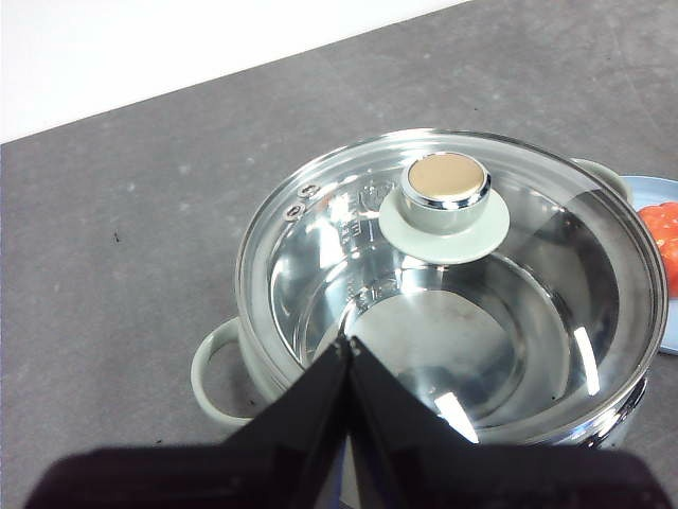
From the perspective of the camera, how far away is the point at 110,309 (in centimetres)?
45.5

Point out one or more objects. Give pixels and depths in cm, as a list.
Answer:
- steamer (256, 358): 25.9 cm

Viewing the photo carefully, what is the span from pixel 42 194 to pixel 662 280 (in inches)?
25.03

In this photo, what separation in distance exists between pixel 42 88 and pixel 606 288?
0.705 m

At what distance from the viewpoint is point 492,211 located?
0.826 feet

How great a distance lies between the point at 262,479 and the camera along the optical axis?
2.06 inches

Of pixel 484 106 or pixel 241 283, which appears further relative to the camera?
pixel 484 106

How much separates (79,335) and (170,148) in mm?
284

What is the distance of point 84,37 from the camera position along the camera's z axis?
2.051 feet

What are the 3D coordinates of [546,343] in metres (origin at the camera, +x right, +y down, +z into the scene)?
(0.131, 0.058, 0.319)

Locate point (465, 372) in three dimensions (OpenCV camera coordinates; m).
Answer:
(0.081, 0.081, 0.330)

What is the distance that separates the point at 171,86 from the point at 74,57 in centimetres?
12.8

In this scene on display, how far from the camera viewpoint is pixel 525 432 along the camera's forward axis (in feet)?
0.677

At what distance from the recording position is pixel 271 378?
0.247 metres

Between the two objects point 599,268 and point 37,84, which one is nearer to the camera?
point 599,268

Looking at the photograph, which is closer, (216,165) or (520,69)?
(216,165)

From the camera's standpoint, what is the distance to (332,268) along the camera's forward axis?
13.78 inches

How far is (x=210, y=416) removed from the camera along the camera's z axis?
0.802 feet
